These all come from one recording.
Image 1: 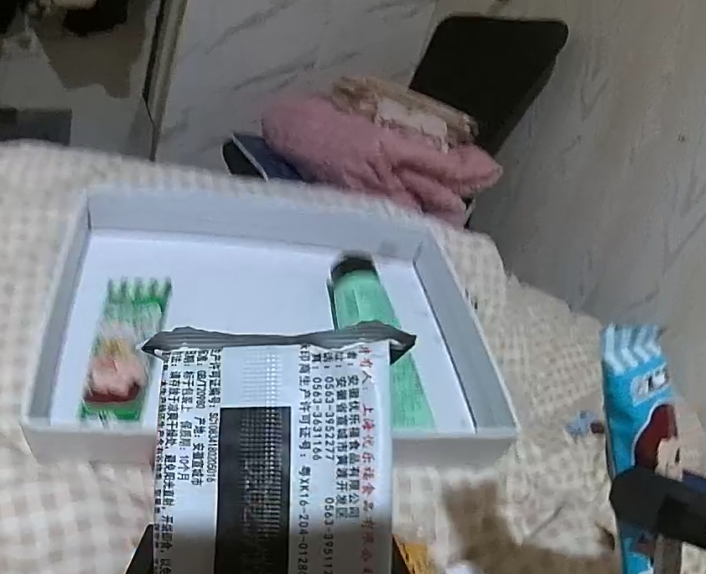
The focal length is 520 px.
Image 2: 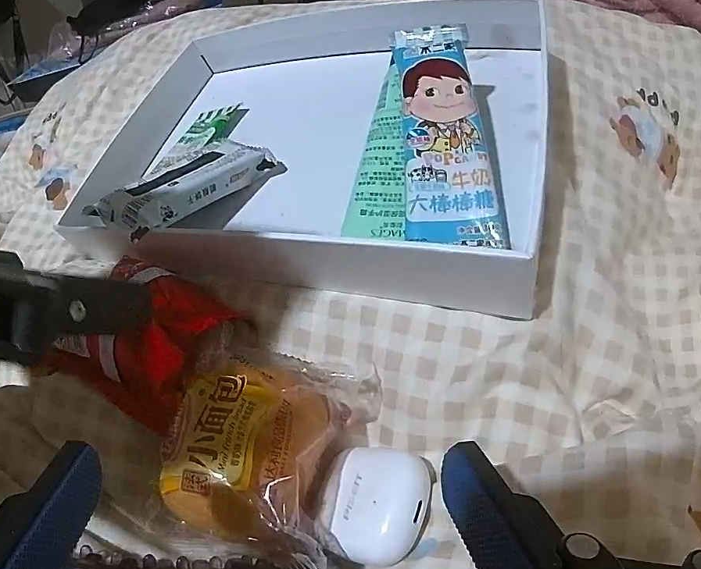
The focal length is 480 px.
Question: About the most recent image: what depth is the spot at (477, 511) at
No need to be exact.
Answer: 0.1 m

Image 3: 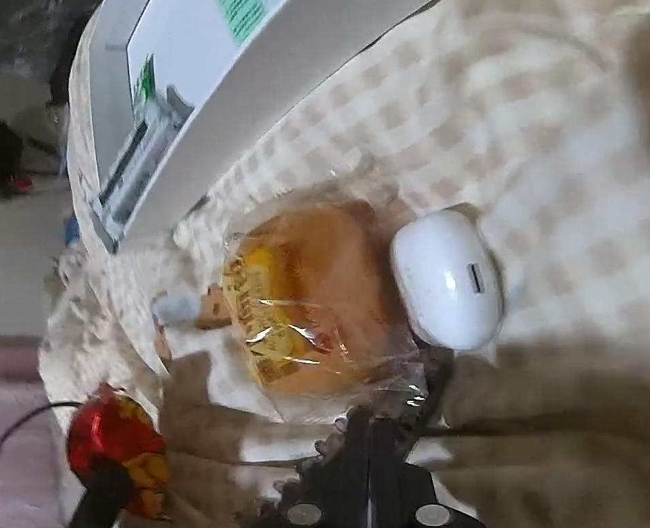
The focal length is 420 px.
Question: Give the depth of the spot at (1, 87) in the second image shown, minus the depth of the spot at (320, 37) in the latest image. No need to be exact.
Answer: 1.2 m

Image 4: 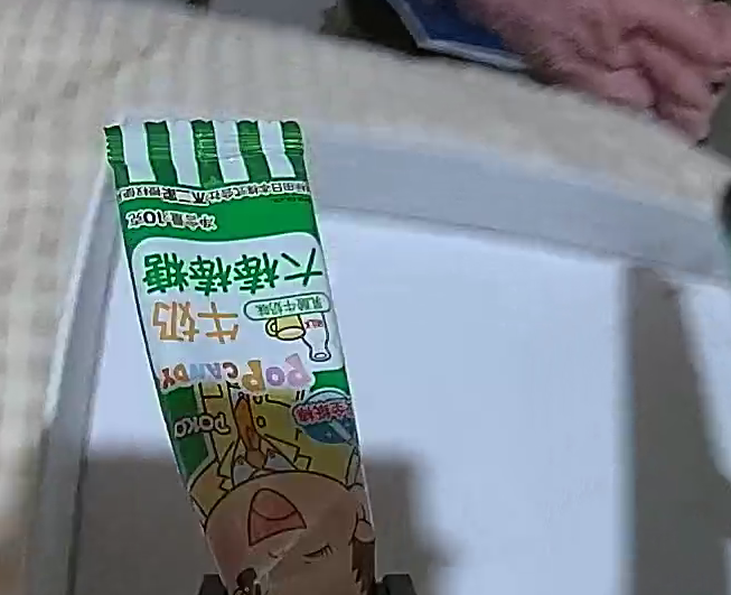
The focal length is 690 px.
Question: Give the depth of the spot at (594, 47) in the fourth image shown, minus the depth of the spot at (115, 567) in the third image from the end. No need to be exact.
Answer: 0.5 m

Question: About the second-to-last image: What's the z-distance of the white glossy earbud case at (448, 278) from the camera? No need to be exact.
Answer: 0.1 m

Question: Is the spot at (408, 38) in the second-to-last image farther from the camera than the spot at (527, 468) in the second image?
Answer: No

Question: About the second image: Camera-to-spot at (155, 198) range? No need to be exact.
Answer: 0.2 m

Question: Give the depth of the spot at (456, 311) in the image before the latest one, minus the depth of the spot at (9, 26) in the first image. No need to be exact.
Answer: -1.2 m

